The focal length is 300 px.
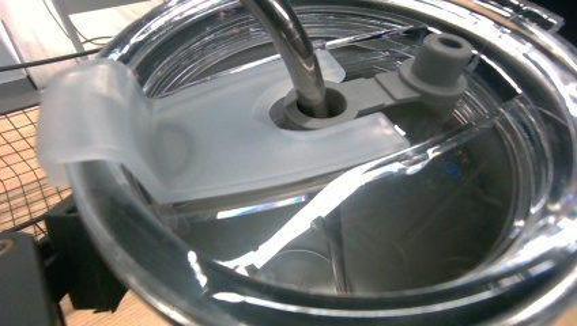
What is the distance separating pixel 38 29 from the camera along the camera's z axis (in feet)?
5.968

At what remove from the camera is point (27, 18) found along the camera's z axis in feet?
6.013

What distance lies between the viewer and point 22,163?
0.343m

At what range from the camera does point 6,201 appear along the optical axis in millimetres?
306

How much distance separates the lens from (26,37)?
5.909ft

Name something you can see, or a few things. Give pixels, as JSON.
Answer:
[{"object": "bent metal straw", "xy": [293, 46]}, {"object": "grey stopper", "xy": [441, 57]}, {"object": "transparent lid", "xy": [423, 204]}]

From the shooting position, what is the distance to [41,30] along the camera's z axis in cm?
181.7
